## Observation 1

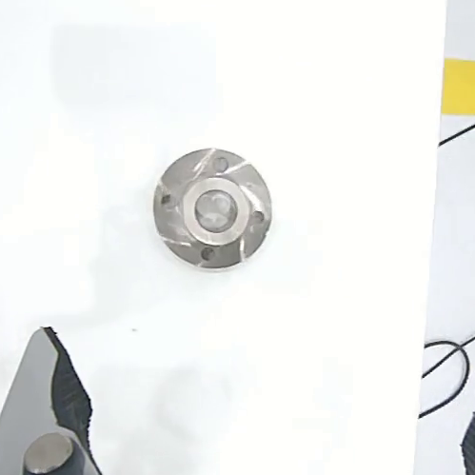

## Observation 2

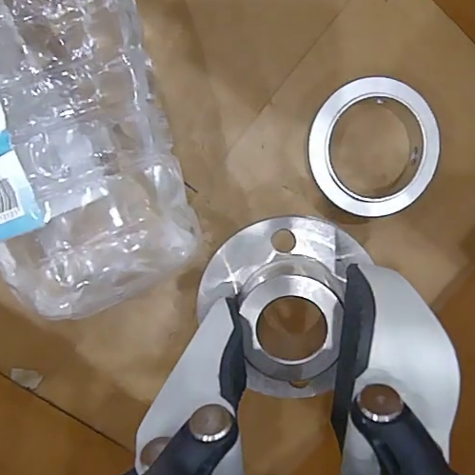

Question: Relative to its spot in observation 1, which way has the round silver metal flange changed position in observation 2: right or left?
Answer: right

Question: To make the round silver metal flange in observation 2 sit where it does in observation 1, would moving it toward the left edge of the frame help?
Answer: yes

